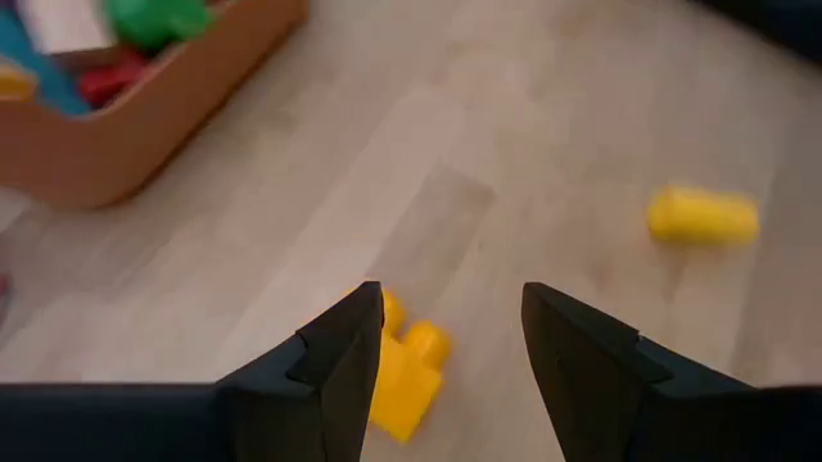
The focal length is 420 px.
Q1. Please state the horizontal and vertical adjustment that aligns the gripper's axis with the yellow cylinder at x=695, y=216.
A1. 17.2 centimetres to the right, then 2.5 centimetres down

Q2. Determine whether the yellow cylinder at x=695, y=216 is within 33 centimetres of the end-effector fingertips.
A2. yes

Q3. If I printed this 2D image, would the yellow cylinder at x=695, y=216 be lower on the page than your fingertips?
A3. no

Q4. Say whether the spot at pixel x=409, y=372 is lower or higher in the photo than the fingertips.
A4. lower

